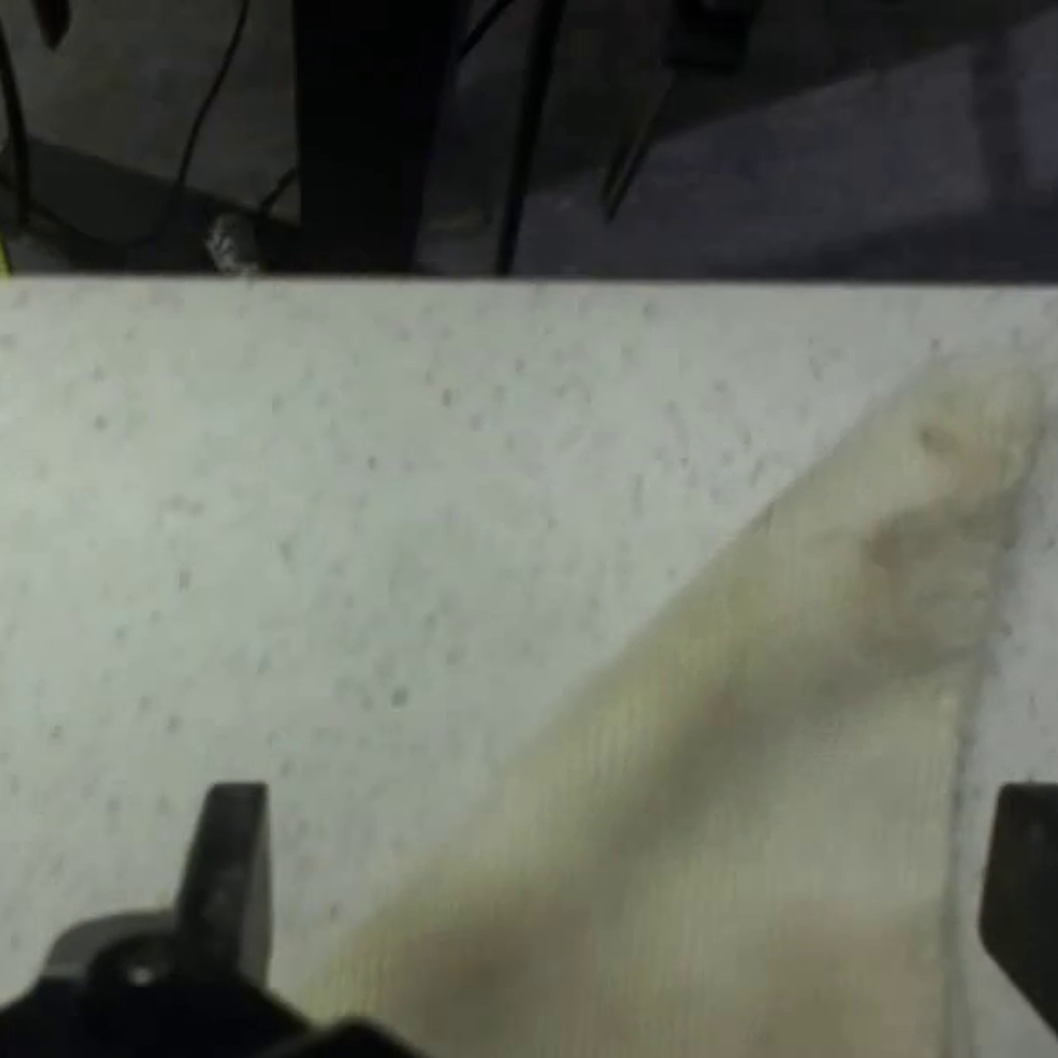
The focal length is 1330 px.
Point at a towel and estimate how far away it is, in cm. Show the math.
Pixel: (761, 890)
Endpoints: (625, 646), (957, 962)
Apparent span = √((957 − 625)² + (962 − 646)²) = 458 px
True span ≈ 7.4 cm
Distance = focal length × true span ÷ apparent span = 1330 × 7.4 ÷ 458 = 21.5 cm
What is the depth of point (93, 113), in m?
1.17
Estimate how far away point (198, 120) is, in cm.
115.8
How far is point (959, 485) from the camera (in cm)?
22.0
